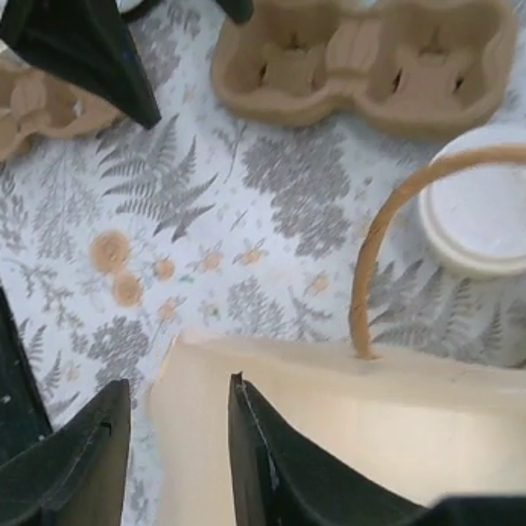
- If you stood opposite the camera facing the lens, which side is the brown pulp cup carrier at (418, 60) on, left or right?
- left
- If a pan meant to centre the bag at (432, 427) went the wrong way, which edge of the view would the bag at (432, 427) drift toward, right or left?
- right
